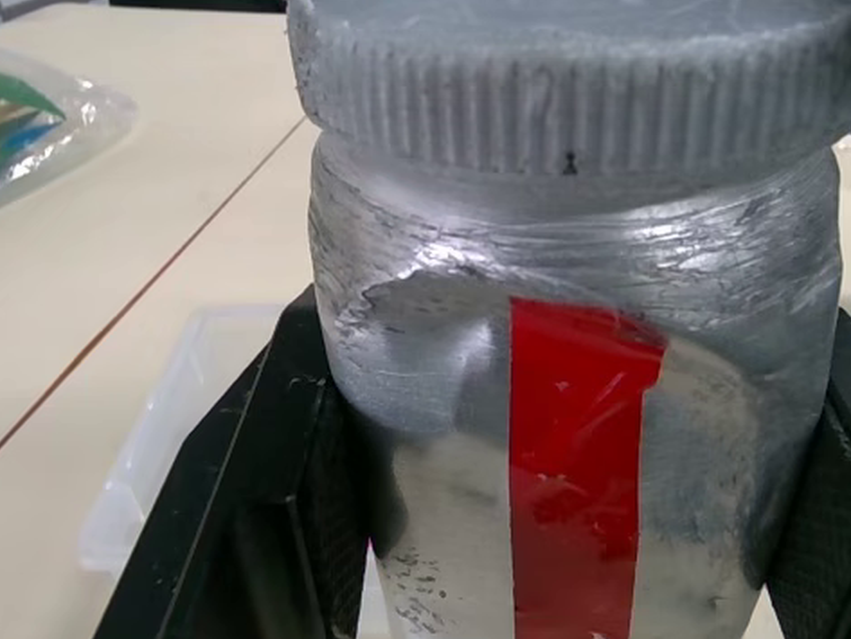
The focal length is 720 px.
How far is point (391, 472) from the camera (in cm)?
6.8
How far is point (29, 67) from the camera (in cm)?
40.4
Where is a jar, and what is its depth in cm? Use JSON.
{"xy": [574, 341], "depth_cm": 5.6}
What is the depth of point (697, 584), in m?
0.07
